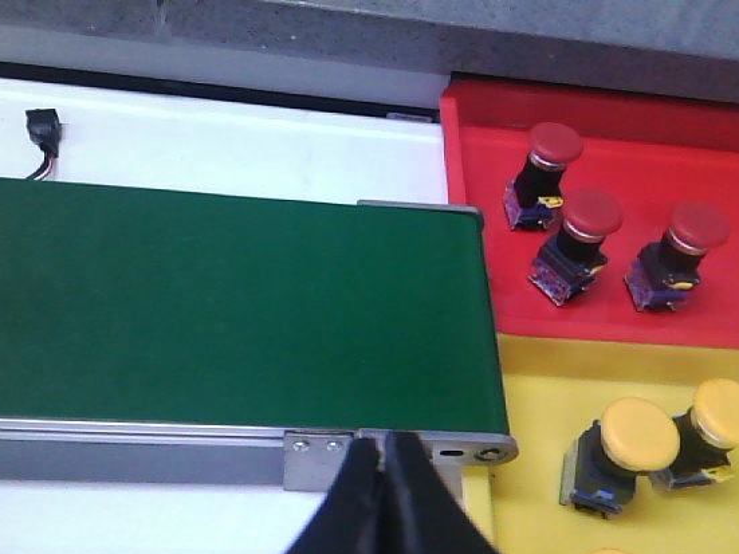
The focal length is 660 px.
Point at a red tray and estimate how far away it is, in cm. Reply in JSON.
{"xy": [659, 153], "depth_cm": 56.9}
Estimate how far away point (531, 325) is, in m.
0.409
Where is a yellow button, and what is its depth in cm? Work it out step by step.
Position in the image: (637, 435)
Edges: (601, 434), (677, 434)
Size in the image = 677 − 601 = 76 px
True size ≈ 3.7 cm
Depth = focal length × true size / size in the image = 660 × 3.7 / 76 = 32.1 cm
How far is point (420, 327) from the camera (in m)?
0.351
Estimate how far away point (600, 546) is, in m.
0.360
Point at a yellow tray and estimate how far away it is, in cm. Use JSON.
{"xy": [727, 549], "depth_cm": 36.7}
